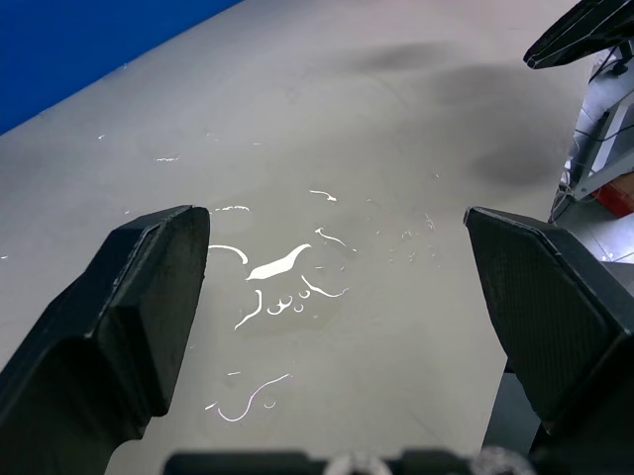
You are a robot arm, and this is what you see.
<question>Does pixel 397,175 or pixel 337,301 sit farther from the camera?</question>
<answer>pixel 397,175</answer>
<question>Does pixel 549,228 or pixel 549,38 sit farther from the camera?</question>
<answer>pixel 549,38</answer>
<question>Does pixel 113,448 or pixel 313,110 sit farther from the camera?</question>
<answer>pixel 313,110</answer>
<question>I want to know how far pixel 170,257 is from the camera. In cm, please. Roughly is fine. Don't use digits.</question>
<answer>seven centimetres</answer>
